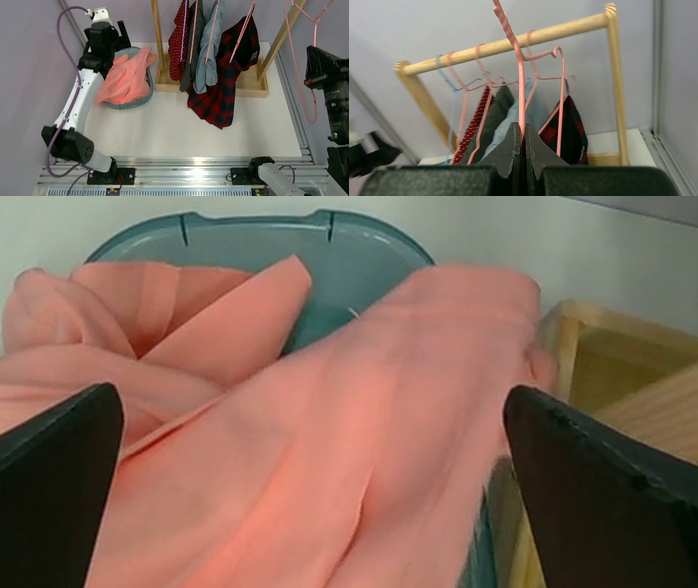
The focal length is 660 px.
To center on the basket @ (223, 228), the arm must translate left.
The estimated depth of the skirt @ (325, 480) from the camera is 37.5 cm.
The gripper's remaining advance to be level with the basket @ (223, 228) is 27.2 cm.
